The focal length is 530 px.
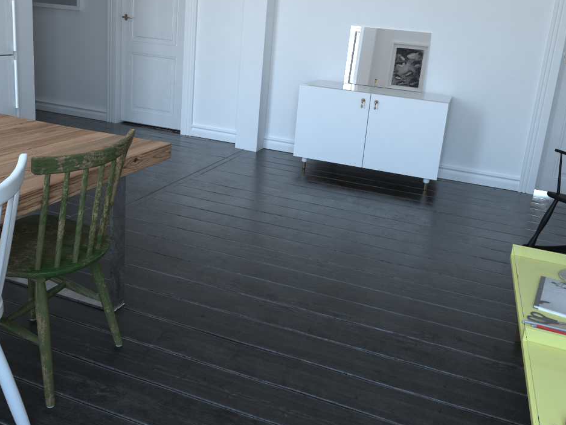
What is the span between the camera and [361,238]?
3.25 meters

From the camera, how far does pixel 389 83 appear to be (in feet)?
15.0

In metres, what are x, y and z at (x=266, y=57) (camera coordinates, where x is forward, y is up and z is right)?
(4.80, 1.43, -0.16)

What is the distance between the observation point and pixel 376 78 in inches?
181

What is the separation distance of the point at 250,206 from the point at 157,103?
2.48 meters

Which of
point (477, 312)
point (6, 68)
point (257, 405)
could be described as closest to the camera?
point (257, 405)

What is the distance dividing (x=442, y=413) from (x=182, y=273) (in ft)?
4.40

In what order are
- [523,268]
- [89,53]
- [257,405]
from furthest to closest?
[523,268] → [89,53] → [257,405]

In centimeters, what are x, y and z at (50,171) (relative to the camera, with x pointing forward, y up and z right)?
(148, 11, -64)

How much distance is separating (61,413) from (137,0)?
180 inches

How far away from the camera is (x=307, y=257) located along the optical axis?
9.66ft

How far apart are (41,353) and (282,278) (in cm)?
123

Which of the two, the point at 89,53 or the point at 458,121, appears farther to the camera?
the point at 89,53

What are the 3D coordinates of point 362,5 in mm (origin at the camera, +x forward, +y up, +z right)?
(4484, 1804, 694)

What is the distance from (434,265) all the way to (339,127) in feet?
5.58

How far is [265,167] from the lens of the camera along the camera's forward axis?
457 cm

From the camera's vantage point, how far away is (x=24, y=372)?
1.90m

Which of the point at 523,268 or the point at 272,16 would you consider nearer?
the point at 272,16

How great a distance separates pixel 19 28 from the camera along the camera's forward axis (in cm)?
395

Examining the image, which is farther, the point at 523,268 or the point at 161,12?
the point at 523,268

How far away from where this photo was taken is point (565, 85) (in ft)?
13.8

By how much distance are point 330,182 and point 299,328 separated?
217cm

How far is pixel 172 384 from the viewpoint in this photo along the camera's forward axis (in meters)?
1.91
